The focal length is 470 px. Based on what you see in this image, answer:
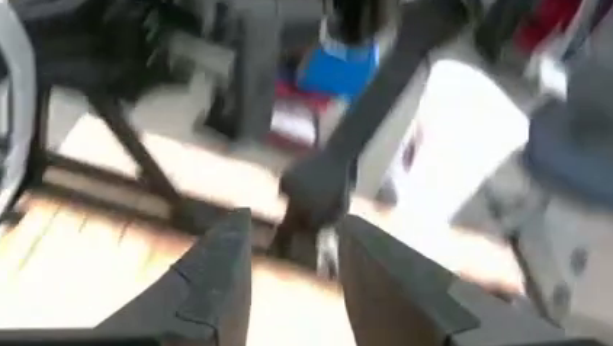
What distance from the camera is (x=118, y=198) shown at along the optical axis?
0.59m

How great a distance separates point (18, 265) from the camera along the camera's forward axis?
48.5 cm

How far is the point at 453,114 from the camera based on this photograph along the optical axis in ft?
5.44

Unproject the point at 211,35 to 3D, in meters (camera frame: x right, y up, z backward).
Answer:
(-0.039, 0.056, -0.186)

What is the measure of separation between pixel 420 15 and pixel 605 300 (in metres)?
2.19

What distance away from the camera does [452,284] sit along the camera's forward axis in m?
0.07

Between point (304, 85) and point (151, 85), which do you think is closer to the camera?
point (151, 85)

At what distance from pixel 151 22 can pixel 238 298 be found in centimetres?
15.3

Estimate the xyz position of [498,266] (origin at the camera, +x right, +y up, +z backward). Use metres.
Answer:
(0.307, -0.150, -0.804)

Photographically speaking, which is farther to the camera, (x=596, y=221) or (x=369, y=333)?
(x=596, y=221)

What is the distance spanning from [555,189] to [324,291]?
1574 millimetres

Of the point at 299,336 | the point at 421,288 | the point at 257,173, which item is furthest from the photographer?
the point at 257,173

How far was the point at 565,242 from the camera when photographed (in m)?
2.40

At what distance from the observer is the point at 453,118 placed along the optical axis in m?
1.66

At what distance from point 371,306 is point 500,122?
1.73 metres

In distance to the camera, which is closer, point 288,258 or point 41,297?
point 41,297

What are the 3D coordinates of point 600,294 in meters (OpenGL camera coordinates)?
(1.277, -0.528, -2.230)

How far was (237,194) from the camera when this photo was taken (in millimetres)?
705

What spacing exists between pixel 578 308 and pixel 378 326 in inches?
92.55

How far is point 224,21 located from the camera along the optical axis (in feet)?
0.60

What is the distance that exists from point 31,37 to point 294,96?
1945 millimetres

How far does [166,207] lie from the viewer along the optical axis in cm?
61.0

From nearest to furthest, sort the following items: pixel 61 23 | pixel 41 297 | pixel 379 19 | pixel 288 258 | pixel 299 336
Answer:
pixel 61 23 < pixel 379 19 < pixel 41 297 < pixel 299 336 < pixel 288 258
